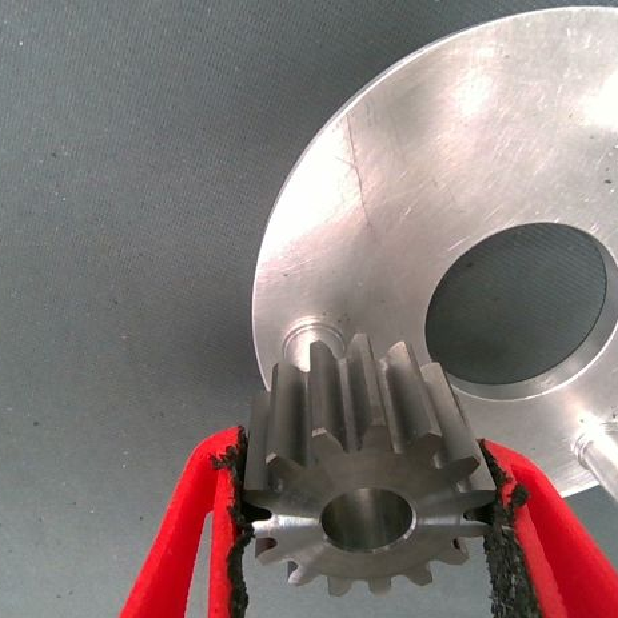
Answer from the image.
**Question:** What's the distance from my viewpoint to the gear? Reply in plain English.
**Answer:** The distance between the camera and the gear comes out to 0.079 metres.

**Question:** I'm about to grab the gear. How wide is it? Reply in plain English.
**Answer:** Side to side, the width of the gear is about 0.036 metres.

